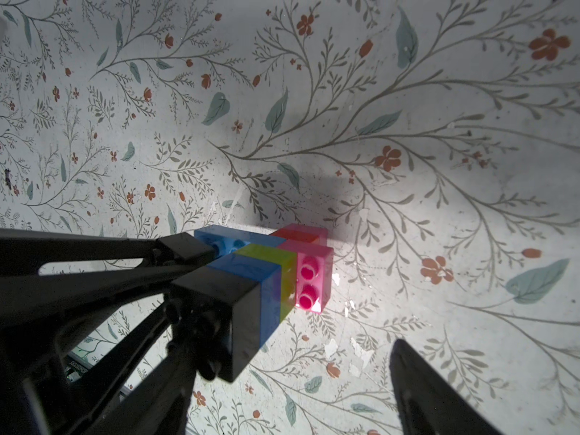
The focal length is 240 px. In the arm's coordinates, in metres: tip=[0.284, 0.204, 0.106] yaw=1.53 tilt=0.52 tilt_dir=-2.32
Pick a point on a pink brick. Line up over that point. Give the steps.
Pink brick: pixel (315, 256)
Where the gripper would land: (351, 267)
Error right in the image ≈ -0.009 m
Error up in the image ≈ 0.023 m
Image right, in the arm's axes = (cos(yaw), sin(yaw)) = (cos(1.53), sin(1.53)) = (0.041, 0.999)
Image up, in the arm's axes = (-sin(yaw), cos(yaw)) = (-0.999, 0.041)
Move = error right × image right + error up × image up = -0.009 × (0.041, 0.999) + 0.023 × (-0.999, 0.041) = (-0.023, -0.008) m
Target = tip + move = (0.284, 0.204) + (-0.023, -0.008) = (0.261, 0.196) m
Distance to move = √((-0.023)² + (-0.008)²) = 0.024 m
Lined up before the move (within 0.02 m)? 0.024 ≥ 0.02, so no
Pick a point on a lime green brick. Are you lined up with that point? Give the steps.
Lime green brick: pixel (277, 256)
Where the gripper would land: (351, 267)
Error right in the image ≈ -0.025 m
Error up in the image ≈ 0.025 m
Image right, in the arm's axes = (cos(yaw), sin(yaw)) = (cos(1.53), sin(1.53)) = (0.041, 0.999)
Image up, in the arm's axes = (-sin(yaw), cos(yaw)) = (-0.999, 0.041)
Move = error right × image right + error up × image up = -0.025 × (0.041, 0.999) + 0.025 × (-0.999, 0.041) = (-0.026, -0.024) m
Target = tip + move = (0.284, 0.204) + (-0.026, -0.024) = (0.258, 0.180) m
Distance to move = √((-0.026)² + (-0.024)²) = 0.035 m
Lined up (within 0.02 m)? 0.035 ≥ 0.02, so no
